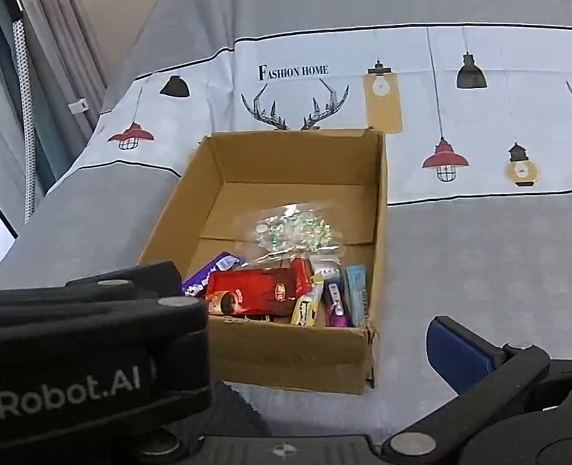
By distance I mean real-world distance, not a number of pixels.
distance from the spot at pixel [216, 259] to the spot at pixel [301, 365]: 22 cm
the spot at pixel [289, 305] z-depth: 53 cm
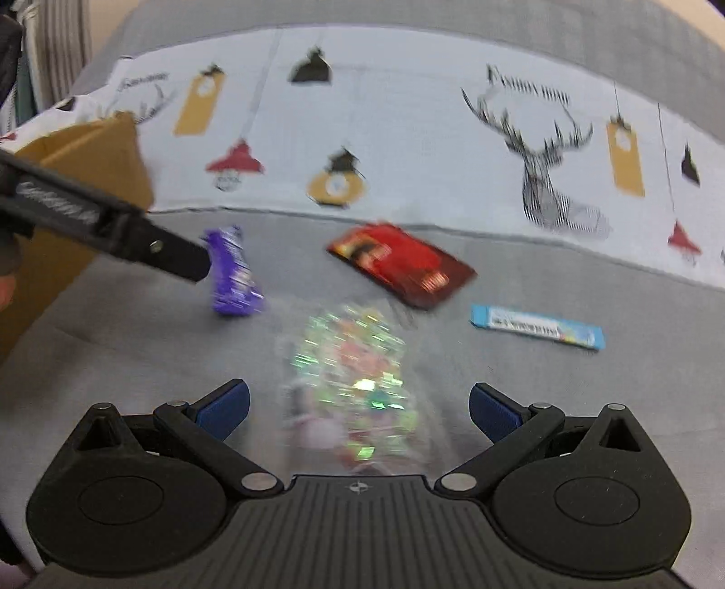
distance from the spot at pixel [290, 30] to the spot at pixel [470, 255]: 43 cm
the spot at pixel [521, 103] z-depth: 35 cm
